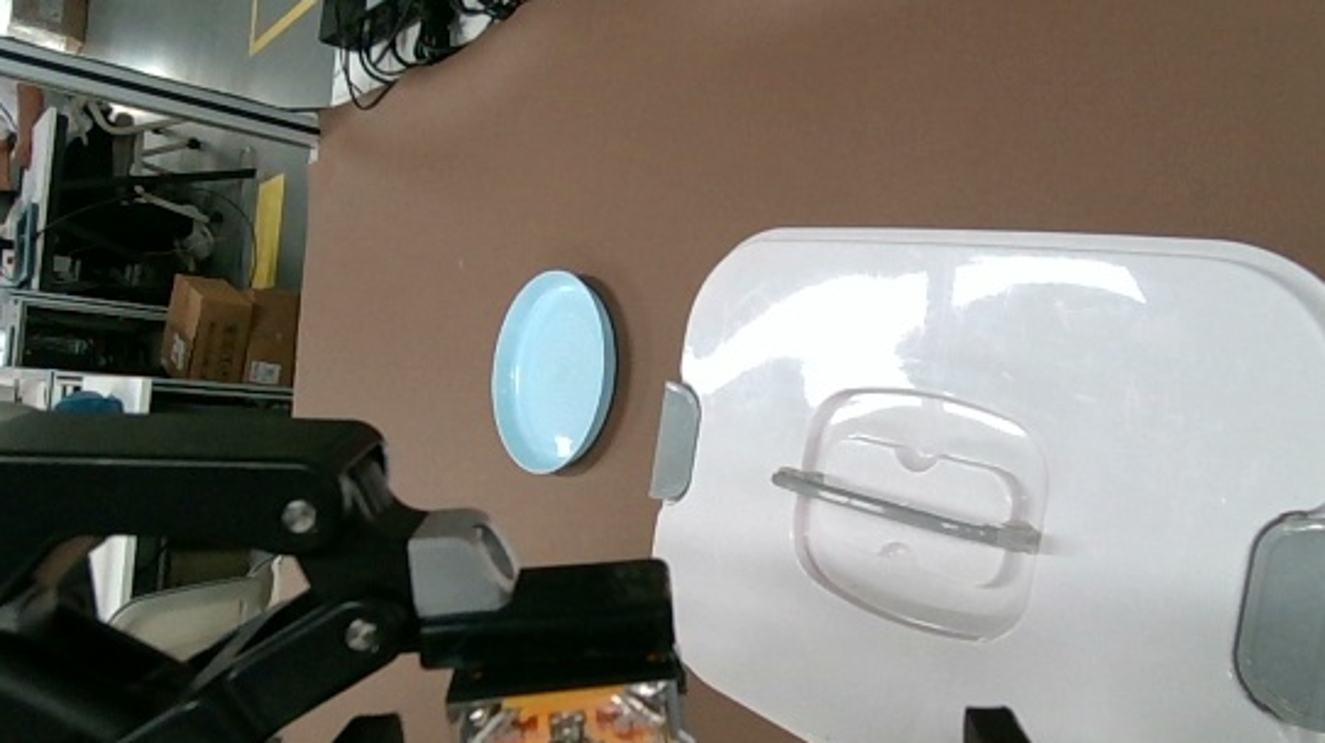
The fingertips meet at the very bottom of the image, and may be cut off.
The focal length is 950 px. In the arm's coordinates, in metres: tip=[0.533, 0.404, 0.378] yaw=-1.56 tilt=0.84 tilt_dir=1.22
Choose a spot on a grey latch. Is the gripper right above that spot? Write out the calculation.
Grey latch: pixel (1318, 568)
Where the gripper would land: (1190, 624)
Gap right in the image ≈ 0.041 m
Gap up in the image ≈ 0.020 m
Image right, in the arm's axes = (cos(yaw), sin(yaw)) = (cos(-1.56), sin(-1.56)) = (0.011, -1.000)
Image up, in the arm's axes = (-sin(yaw), cos(yaw)) = (1.000, 0.011)
Move = gap right * image right + gap up * image up = 0.041 * (0.011, -1.000) + 0.020 * (1.000, 0.011) = (0.020, -0.041) m
Goal = tip + move = (0.533, 0.404) + (0.020, -0.041) = (0.553, 0.363) m
Length of the move = sqrt(0.020^2 + (-0.041)^2) = 0.046 m
Lined up (within 0.02 m)? 0.046 >= 0.02, so no
